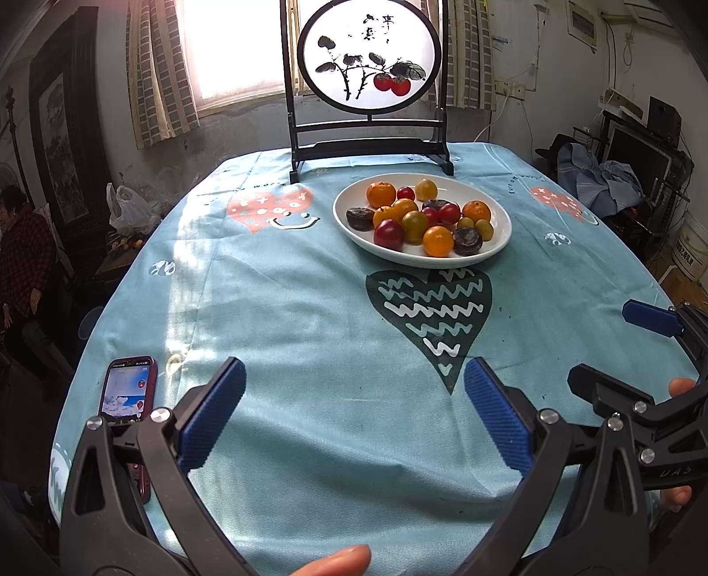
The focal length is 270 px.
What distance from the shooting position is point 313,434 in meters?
0.182

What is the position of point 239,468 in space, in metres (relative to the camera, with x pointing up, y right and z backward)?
(-0.144, -0.088, -0.159)

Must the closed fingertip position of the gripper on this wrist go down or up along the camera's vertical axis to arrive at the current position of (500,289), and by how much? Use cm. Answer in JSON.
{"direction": "up", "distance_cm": 2.5}

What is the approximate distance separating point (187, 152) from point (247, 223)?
3.471ft

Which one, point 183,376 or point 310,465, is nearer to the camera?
point 310,465

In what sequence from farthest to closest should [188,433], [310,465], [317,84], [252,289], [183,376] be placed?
[317,84] → [252,289] → [183,376] → [310,465] → [188,433]

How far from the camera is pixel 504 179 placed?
515 mm

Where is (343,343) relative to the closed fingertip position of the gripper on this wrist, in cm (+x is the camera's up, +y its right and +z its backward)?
(-2.3, -1.0, -11.8)

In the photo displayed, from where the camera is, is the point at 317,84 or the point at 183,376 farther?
the point at 317,84

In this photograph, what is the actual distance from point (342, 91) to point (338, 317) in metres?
0.503

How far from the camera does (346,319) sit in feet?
0.884

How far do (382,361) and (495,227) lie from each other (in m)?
0.267

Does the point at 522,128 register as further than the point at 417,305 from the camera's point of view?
Yes

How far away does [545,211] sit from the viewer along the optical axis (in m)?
0.408

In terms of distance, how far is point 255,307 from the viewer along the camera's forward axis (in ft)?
0.927

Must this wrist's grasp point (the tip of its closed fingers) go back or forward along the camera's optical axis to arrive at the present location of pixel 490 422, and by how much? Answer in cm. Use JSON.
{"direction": "back", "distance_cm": 5.0}

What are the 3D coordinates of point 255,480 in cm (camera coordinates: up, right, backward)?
(-14.9, -7.3, -15.3)

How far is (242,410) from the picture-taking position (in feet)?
0.635

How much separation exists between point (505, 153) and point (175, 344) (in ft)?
2.929

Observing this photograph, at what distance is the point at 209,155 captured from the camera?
1.075 m

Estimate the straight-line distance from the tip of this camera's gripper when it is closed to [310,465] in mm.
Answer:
110

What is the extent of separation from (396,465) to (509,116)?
1.494m

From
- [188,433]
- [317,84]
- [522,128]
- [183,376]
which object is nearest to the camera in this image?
[188,433]

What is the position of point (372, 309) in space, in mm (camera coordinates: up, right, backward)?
(-29, 19, -278)

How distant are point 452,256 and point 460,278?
3.5 cm

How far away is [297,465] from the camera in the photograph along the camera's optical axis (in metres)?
0.164

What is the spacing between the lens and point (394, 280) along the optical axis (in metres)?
0.308
